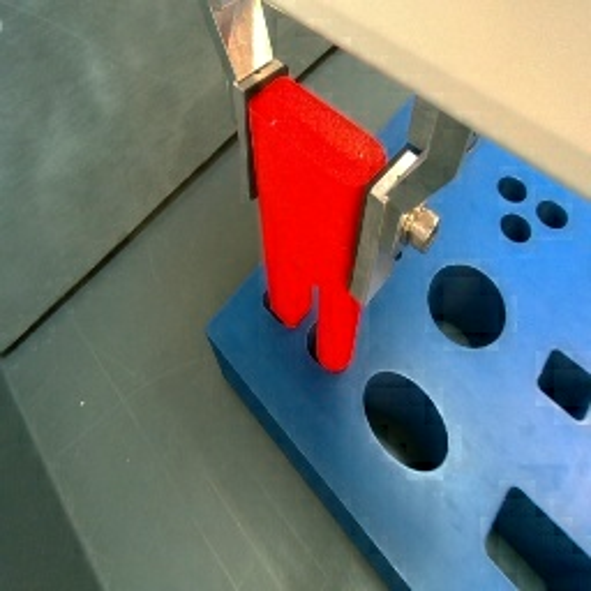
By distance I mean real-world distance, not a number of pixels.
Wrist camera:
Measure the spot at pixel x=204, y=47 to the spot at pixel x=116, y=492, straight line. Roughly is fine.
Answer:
Approximately 11 inches
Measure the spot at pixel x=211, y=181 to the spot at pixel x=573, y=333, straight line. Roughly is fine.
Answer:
Approximately 11 inches
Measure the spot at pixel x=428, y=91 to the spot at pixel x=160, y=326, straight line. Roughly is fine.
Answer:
Approximately 10 inches
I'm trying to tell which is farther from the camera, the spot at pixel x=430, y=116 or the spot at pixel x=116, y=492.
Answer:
The spot at pixel x=116, y=492
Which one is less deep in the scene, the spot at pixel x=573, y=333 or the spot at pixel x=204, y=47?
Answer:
The spot at pixel x=573, y=333
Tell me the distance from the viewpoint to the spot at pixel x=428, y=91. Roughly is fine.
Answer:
Approximately 3 inches
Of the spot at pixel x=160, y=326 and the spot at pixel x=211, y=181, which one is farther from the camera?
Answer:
The spot at pixel x=211, y=181
